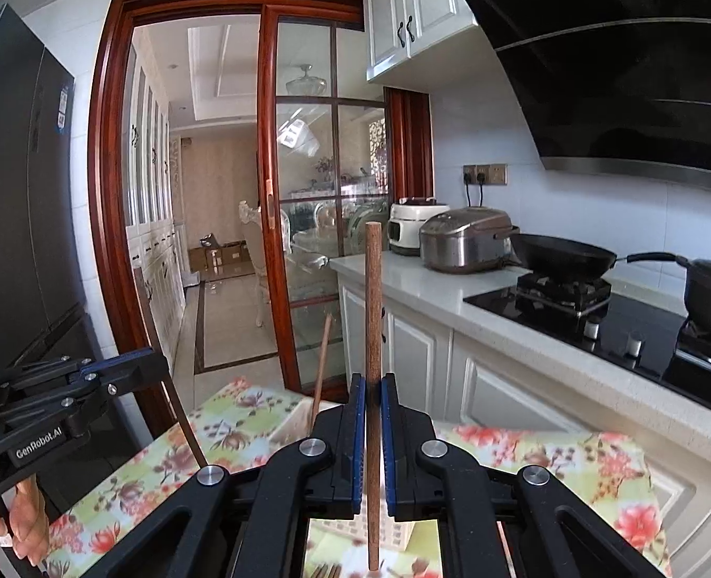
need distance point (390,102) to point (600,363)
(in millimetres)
1554 millimetres
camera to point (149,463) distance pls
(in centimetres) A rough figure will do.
41 centimetres
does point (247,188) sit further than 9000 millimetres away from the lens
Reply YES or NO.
NO
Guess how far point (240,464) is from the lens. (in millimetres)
430 millimetres
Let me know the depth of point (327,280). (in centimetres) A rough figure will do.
165 centimetres
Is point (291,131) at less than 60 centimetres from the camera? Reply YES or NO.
NO
